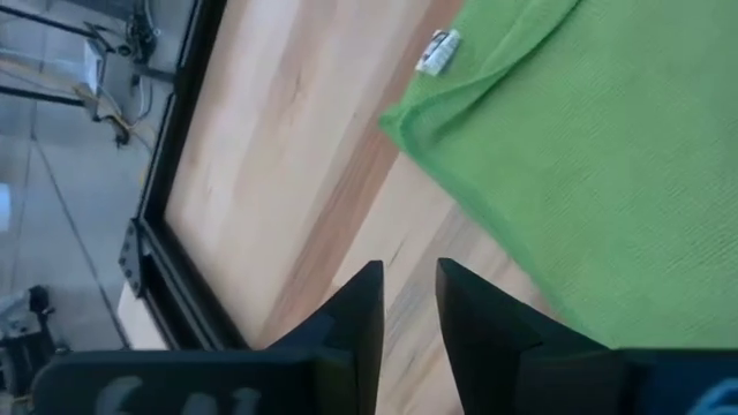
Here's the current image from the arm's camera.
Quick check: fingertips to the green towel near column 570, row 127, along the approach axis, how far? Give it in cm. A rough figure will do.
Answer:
6 cm ahead.
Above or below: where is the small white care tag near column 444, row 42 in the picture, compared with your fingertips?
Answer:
In the picture, the small white care tag near column 444, row 42 is above the fingertips.
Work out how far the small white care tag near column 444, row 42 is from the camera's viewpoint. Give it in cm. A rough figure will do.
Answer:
Estimated at 19 cm.
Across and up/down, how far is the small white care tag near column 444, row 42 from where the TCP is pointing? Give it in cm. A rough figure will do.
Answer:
About 3 cm to the right and 7 cm up.
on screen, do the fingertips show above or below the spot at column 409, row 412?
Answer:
The fingertips appear above the spot at column 409, row 412 in the frame.
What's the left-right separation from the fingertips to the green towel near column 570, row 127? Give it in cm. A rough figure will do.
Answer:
7 cm to the right, more or less.
